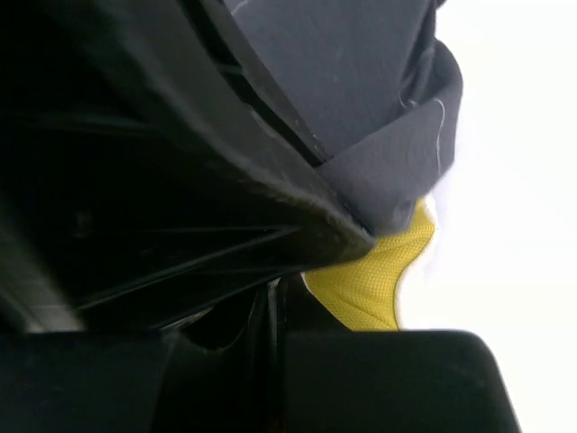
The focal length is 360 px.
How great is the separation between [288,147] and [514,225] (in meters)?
0.226

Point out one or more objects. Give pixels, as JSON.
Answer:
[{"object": "yellow band", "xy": [374, 275]}]

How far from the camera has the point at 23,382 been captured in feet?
0.102

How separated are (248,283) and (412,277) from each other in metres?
0.187

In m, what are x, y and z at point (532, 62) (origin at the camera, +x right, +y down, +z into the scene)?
(0.197, -0.127, 0.286)

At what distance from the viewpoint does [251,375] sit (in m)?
0.061

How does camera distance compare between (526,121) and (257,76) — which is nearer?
(257,76)

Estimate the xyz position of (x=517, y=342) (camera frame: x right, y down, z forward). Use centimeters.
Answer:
(13.5, 7.3, 21.0)

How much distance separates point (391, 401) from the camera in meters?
0.030

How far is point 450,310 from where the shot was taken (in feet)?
0.762

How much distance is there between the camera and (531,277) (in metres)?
0.221

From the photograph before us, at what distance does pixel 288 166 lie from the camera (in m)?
0.070

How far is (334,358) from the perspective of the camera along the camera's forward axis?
0.032 metres

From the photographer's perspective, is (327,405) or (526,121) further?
(526,121)

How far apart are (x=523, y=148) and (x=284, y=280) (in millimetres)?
238

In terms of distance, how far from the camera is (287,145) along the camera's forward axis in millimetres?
72

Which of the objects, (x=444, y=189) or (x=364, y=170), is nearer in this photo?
(x=364, y=170)

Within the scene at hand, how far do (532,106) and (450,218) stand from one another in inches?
4.33
